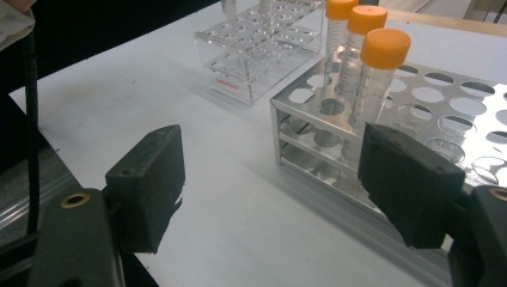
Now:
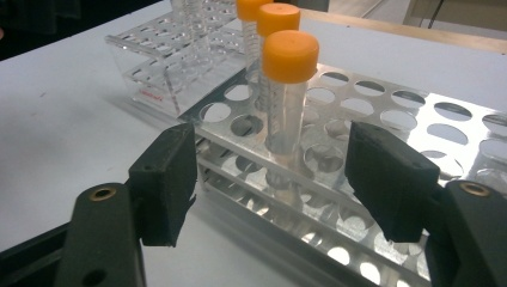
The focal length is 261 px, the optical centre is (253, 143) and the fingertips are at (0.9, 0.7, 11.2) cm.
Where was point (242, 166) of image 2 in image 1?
[318, 142]
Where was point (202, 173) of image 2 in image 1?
[280, 148]
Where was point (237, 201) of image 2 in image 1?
[308, 172]
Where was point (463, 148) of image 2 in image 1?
out of view
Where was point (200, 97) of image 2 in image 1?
[268, 87]
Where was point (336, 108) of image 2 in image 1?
[408, 94]
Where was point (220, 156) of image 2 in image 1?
[296, 132]
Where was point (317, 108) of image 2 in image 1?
[390, 94]
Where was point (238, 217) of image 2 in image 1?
[308, 186]
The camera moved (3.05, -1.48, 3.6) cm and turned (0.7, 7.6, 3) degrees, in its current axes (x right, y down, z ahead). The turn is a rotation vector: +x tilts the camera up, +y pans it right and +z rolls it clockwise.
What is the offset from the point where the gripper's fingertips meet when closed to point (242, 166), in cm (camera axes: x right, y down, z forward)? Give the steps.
Same point in image 1: (318, 142)
Lens distortion: small
With the camera's turn undone = (318, 142) rotated by (-0.7, -7.6, -3) degrees = (282, 143)
Disparity in x = 282 - 242 = 40 px
Pixels from centre = 282 - 253 = 29 px
Depth = (focal length · move right - pixels from centre · move ahead) / disparity = (261 · 3.05 - 29 · 3.6) / 40 = (796.05 - 104.4) / 40 = 691.65 / 40 = 17.3 cm
Right of the camera = (x - centre x) · depth / focal length = (242 - 253) · 17.3 / 261 = -0.7 cm
Down from the camera = (y - centre y) · depth / focal length = (166 - 143) · 17.3 / 261 = 1.5 cm
Offset = (right, down, depth) - fingertips = (-0.7, 1.5, 17.3) - (0.9, 0.7, 11.2) = (-1.6, 0.8, 6.1) cm
Would the fingertips close on that exact spot? no
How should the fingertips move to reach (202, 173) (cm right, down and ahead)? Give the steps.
Same point in image 1: (280, 148)
Lens distortion: small
With the camera's turn undone = (280, 148) rotated by (-0.7, -7.6, -3) degrees = (246, 151)
Disparity in x = 246 - 202 = 44 px
Pixels from centre = 246 - 253 = -7 px
Depth = (focal length · move right - pixels from centre · move ahead) / disparity = (261 · 3.05 - (-7) · 3.6) / 44 = (796.05 - (-25.2)) / 44 = 821.25 / 44 = 18.7 cm
Right of the camera = (x - centre x) · depth / focal length = (202 - 253) · 18.7 / 261 = -3.7 cm
Down from the camera = (y - centre y) · depth / focal length = (173 - 143) · 18.7 / 261 = 2.1 cm
Offset = (right, down, depth) - fingertips = (-3.7, 2.1, 18.7) - (0.9, 0.7, 11.2) = (-4.6, 1.4, 7.5) cm
Would the fingertips close on that exact spot? no
